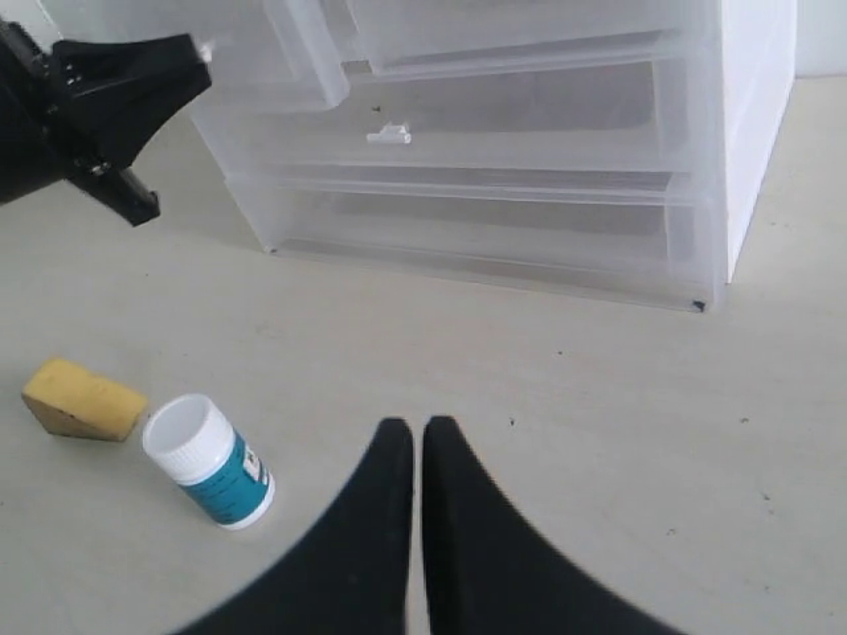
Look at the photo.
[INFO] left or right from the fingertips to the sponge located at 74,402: left
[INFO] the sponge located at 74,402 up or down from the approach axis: down
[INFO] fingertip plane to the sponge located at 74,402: 274 millimeters
